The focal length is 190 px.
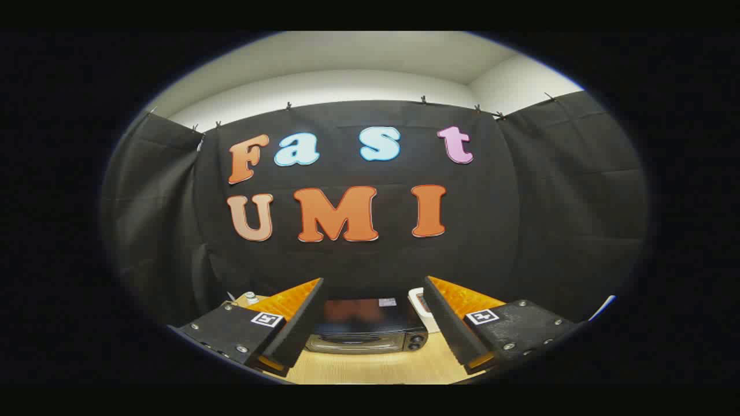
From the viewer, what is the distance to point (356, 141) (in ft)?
3.226

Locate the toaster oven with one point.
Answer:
[367, 329]

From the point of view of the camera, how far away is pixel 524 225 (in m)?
0.995

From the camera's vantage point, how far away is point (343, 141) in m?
0.980

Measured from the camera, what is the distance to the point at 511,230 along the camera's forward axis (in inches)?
39.98

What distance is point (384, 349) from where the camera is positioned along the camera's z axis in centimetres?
42.2

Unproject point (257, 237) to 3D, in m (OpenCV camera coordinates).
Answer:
(-0.693, 0.146, 0.964)

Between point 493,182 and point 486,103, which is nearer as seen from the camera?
point 493,182

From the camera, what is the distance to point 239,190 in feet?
3.152

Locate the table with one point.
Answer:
(370, 367)

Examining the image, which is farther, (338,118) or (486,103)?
(486,103)

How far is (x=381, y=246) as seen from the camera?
0.986m

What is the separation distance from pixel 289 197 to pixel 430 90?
1518 millimetres

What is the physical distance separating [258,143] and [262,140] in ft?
0.102

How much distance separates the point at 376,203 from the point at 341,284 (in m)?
0.546

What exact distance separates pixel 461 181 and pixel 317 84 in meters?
1.465

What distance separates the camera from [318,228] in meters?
0.974

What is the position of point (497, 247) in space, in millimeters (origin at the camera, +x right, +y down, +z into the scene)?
(785, 233, 1009)
